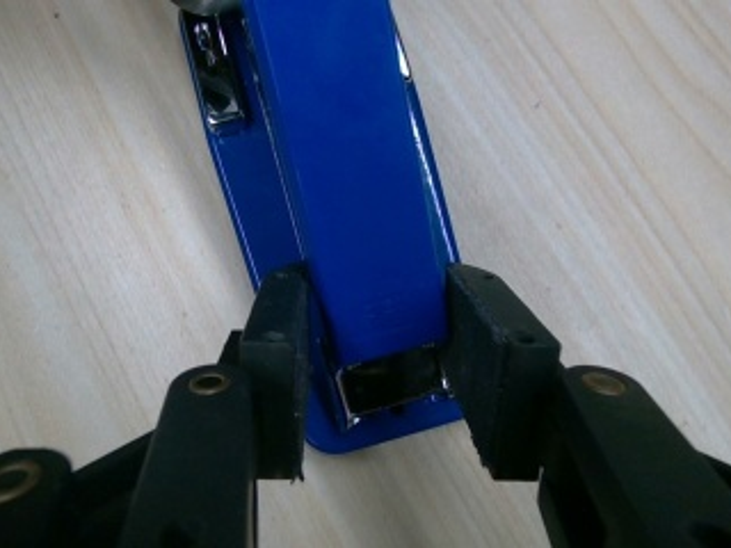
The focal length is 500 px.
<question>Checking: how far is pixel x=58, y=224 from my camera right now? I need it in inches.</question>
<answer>Somewhere near 5 in.</answer>
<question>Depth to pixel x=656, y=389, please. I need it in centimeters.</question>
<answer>Depth: 14 cm.</answer>
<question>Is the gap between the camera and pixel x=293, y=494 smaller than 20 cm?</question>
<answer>Yes</answer>
